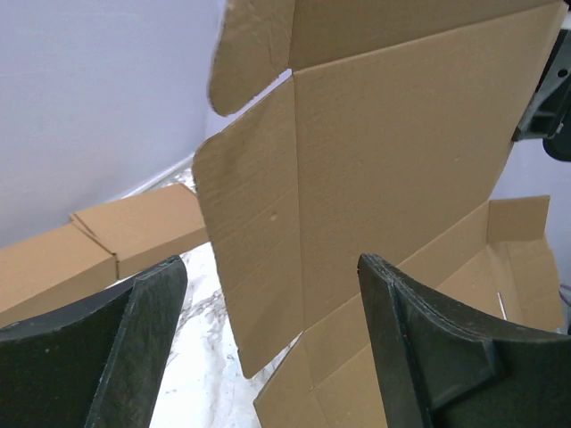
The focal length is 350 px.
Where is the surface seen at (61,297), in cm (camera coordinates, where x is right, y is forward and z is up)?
(-26.9, 40.9, -9.3)

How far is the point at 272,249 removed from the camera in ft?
0.594

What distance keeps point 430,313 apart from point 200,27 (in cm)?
75.8

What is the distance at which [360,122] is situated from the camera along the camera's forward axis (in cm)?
18.0

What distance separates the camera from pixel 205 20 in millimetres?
698

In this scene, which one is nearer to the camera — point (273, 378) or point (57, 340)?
point (57, 340)

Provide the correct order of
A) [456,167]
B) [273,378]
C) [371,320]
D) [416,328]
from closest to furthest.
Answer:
[416,328] < [371,320] < [273,378] < [456,167]

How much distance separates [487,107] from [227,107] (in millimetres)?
230

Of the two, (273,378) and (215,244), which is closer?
(215,244)

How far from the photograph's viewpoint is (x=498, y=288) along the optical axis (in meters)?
0.412

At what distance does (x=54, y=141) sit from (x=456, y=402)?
550 mm

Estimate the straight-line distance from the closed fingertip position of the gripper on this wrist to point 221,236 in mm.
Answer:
24

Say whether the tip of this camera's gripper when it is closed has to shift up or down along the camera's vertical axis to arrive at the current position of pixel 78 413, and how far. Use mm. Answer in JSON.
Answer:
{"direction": "down", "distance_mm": 22}

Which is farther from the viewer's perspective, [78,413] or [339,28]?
[339,28]

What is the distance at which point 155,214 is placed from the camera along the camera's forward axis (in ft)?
1.857

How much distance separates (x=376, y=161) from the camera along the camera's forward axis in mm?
205

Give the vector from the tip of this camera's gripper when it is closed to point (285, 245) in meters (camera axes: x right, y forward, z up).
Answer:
(0.006, 0.039, 0.004)

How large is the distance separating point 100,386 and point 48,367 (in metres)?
0.021

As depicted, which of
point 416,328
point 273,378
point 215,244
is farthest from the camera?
point 273,378

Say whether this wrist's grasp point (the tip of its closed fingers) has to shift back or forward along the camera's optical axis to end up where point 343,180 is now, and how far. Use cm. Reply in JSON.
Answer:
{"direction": "forward", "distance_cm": 4.5}

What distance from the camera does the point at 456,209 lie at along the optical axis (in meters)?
0.317

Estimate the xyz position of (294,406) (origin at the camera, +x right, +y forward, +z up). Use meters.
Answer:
(0.004, 0.250, -0.135)

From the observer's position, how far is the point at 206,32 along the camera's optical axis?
716 millimetres

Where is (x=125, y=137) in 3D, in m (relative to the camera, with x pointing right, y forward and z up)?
(-0.283, 0.601, 0.140)

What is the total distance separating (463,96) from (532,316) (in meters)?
0.333

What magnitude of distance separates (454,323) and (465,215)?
0.979 feet

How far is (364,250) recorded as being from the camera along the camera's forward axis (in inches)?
9.70
